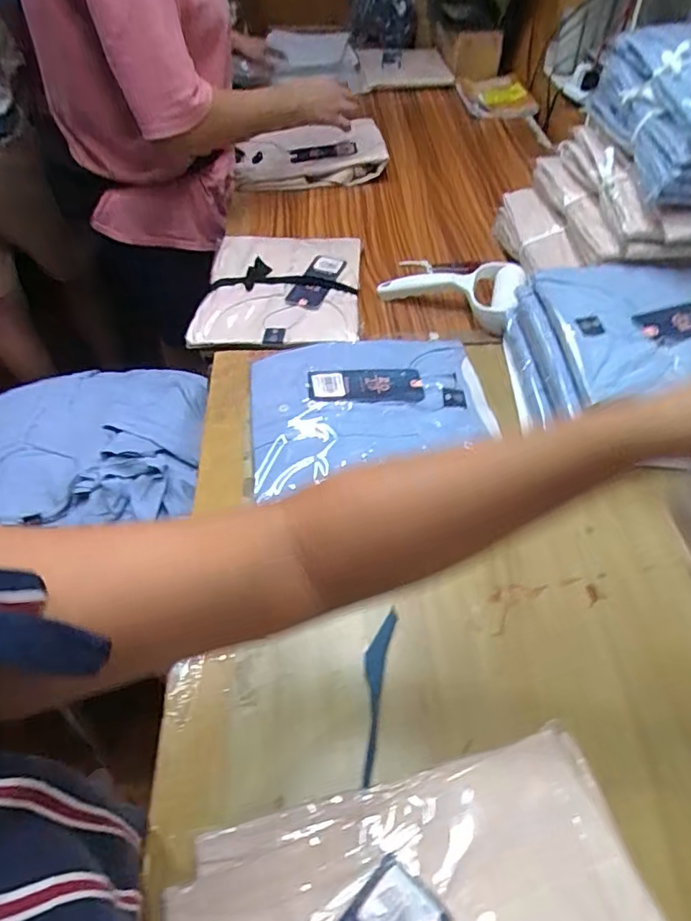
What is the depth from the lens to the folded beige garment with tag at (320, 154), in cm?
99.1
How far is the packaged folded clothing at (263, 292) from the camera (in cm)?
72.2
